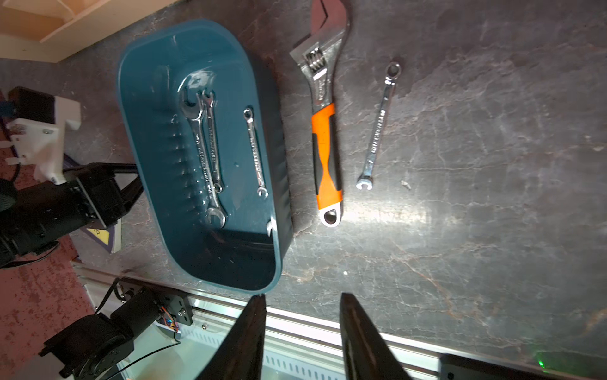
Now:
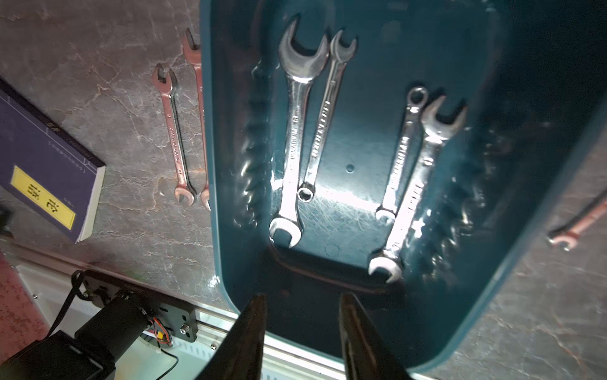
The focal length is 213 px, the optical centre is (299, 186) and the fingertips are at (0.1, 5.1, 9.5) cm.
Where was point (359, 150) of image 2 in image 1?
[235, 152]
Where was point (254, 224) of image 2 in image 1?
[193, 214]
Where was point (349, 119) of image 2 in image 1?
[225, 136]
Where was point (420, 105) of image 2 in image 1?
[250, 118]
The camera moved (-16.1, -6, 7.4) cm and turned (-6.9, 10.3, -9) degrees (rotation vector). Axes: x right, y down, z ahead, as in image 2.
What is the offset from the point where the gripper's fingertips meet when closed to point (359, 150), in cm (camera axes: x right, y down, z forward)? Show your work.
Match in image 1: (235, 152)
Lens distortion: small
Without the rotation = (235, 152) rotated by (6.9, -10.3, 9) degrees = (197, 108)
Disparity in x = 197 - 359 = -162 px
Pixels from centre = 197 - 299 = -102 px
Depth = (focal length * move right - pixels from centre * move ahead) / disparity = (213 * (-16.1) - (-102) * 7.4) / (-162) = (-3429.3 - (-754.8)) / (-162) = -2674.5 / (-162) = 16.5 cm
Right of the camera ~ 4.6 cm
Down from the camera ~ -2.6 cm
Offset = (right, down, depth) - fingertips = (4.6, -2.6, 16.5) - (0.1, 5.1, 9.5) = (4.5, -7.7, 7.0) cm
Between the fingers? no
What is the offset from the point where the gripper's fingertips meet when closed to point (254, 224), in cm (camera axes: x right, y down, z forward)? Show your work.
Match in image 1: (193, 214)
Lens distortion: small
Without the rotation = (193, 214) rotated by (6.9, -10.3, 9) degrees = (139, 168)
Disparity in x = 139 - 254 = -115 px
Pixels from centre = 139 - 299 = -160 px
Depth = (focal length * move right - pixels from centre * move ahead) / disparity = (213 * (-16.1) - (-160) * 7.4) / (-115) = (-3429.3 - (-1184)) / (-115) = -2245.3 / (-115) = 19.5 cm
Right of the camera ~ -4.2 cm
Down from the camera ~ 3.2 cm
Offset = (right, down, depth) - fingertips = (-4.2, 3.2, 19.5) - (0.1, 5.1, 9.5) = (-4.3, -1.9, 10.0) cm
Between the fingers? no
